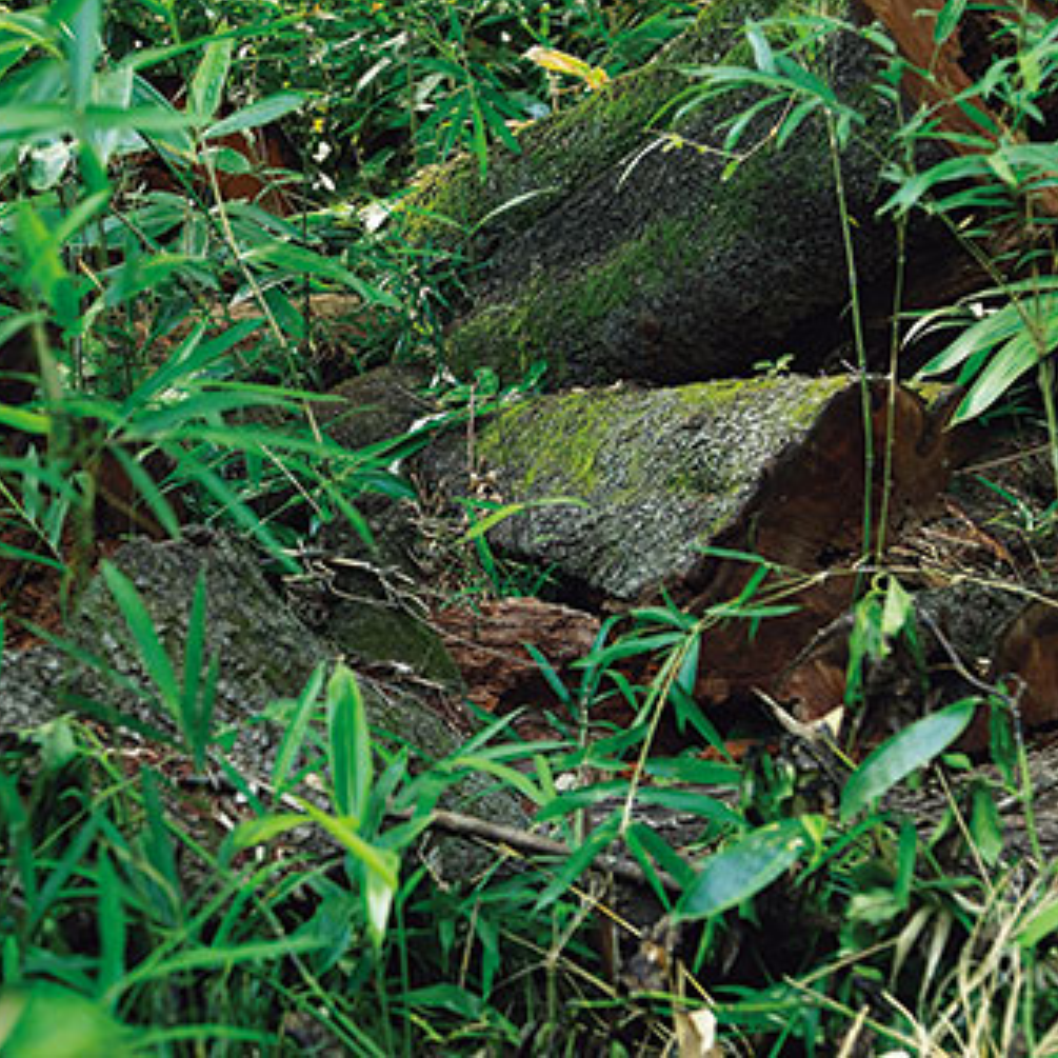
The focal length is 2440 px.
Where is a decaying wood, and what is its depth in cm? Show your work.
Position in the image: (705, 503)
Edge pixels: (421, 478), (933, 497)
Size in the image = √((933 - 421)² + (497 - 478)²) = 512 px
True size ≈ 69.0 cm
Distance = focal length · true size / size in the image = 2440 · 69.0 / 512 = 328.8 cm
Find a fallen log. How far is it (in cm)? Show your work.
Position in the image: (690, 213)
Edge pixels: (468, 288), (898, 150)
Size in the image = √((898 - 468)² + (288 - 150)²) = 452 px
True size ≈ 69.4 cm
Distance = focal length · true size / size in the image = 2440 · 69.4 / 452 = 374.6 cm
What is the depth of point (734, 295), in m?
3.670
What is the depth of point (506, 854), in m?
2.372
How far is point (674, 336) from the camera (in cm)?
373.0
